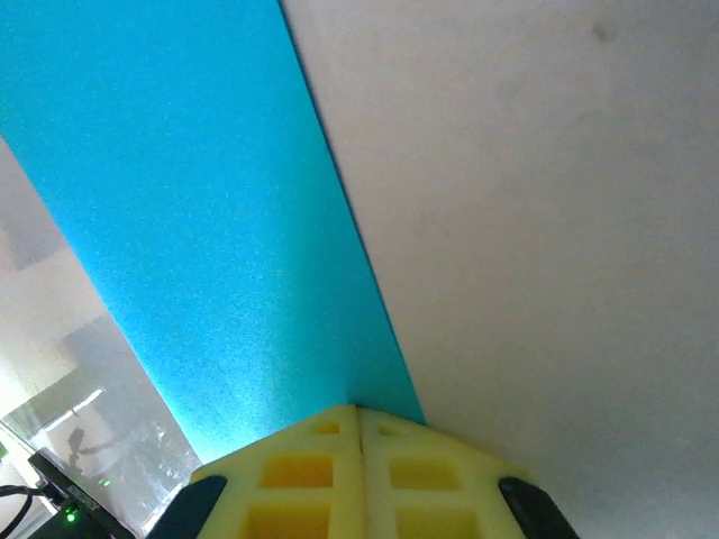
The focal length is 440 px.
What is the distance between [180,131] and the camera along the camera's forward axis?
76 millimetres

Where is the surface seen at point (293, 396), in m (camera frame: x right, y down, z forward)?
(-0.014, 0.029, 0.100)

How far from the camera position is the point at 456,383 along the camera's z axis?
7.1cm

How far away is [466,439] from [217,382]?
0.070 m

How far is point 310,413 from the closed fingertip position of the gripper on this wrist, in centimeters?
1.4

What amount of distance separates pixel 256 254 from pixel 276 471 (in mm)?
37

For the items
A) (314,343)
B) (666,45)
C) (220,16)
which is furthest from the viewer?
(314,343)

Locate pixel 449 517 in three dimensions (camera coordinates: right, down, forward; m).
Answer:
(0.012, 0.033, 0.059)

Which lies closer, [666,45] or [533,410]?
[666,45]

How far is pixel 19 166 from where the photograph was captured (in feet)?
0.397

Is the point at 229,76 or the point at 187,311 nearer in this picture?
the point at 229,76

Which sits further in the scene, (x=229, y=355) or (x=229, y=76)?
(x=229, y=355)

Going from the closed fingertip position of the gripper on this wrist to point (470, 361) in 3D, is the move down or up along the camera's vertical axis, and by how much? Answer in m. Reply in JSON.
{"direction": "up", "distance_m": 0.020}

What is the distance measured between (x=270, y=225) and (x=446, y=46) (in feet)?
0.134

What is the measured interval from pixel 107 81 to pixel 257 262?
4.3 cm

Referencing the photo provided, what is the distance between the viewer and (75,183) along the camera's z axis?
0.107 metres

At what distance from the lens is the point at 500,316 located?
60 mm

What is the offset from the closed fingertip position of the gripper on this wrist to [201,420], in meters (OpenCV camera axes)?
(-0.051, 0.014, 0.045)

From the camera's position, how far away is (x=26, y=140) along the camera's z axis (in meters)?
0.109

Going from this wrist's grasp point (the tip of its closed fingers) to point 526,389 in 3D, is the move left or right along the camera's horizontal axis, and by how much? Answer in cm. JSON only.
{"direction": "right", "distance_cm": 2.3}

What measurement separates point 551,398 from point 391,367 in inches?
1.03

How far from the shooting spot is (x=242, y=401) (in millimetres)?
116

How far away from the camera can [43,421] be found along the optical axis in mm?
326

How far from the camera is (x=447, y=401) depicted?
0.244ft

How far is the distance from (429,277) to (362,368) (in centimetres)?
2.7

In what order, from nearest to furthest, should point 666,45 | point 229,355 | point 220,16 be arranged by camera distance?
point 666,45, point 220,16, point 229,355

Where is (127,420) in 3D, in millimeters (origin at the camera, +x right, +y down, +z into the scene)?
(-101, 66, 192)
